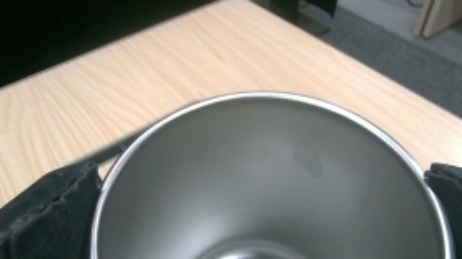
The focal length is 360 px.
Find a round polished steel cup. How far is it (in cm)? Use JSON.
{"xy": [271, 235], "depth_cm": 12.3}
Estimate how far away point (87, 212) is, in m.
0.08
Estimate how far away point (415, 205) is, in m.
0.09
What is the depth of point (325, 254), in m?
0.11
